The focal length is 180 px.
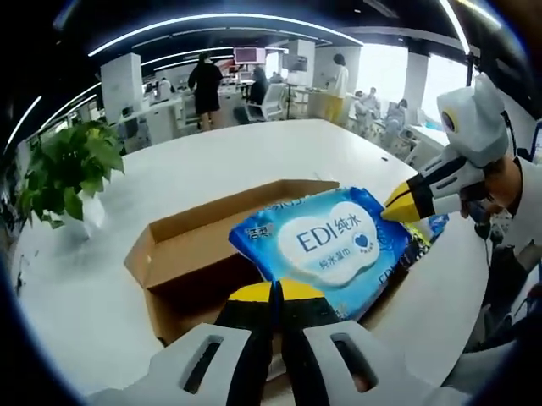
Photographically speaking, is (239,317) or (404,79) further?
(404,79)

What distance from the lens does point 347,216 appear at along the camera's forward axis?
0.17 m

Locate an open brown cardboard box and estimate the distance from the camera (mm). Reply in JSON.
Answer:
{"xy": [174, 254], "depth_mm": 223}

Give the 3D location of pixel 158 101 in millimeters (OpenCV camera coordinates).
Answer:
(-3148, -2645, 3408)

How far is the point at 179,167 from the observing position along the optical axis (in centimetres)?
53.0

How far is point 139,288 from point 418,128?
260.1 centimetres

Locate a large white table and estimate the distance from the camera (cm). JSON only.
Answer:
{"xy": [254, 157], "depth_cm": 57.7}

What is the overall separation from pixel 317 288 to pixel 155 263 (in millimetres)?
219

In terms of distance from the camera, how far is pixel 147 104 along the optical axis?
2428 millimetres

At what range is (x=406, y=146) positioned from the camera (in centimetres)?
249.3

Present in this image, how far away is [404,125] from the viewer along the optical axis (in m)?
2.43

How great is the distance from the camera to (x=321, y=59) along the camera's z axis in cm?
445.9

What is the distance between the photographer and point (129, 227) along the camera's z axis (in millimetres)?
319

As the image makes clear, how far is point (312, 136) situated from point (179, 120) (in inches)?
108.74

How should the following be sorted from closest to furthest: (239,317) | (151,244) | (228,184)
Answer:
(239,317) → (151,244) → (228,184)

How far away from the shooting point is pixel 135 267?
0.15 meters

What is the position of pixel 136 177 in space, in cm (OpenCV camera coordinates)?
(-50.0, -8.6, 48.6)

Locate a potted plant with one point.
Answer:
(72, 173)

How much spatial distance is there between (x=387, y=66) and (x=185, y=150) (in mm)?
5234

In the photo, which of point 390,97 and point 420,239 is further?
point 390,97
